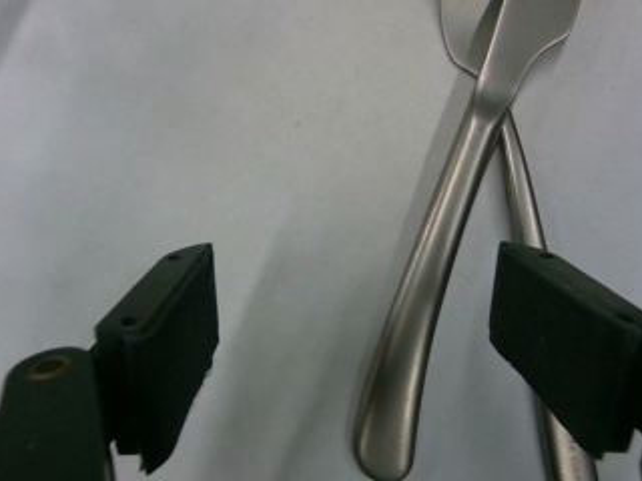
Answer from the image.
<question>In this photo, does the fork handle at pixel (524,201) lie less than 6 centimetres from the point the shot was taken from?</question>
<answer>nope</answer>
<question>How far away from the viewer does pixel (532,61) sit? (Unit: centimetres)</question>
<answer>12.9 centimetres</answer>
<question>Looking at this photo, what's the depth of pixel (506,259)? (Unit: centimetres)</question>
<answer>9.1 centimetres</answer>
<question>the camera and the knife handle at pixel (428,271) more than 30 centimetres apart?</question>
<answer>nope</answer>
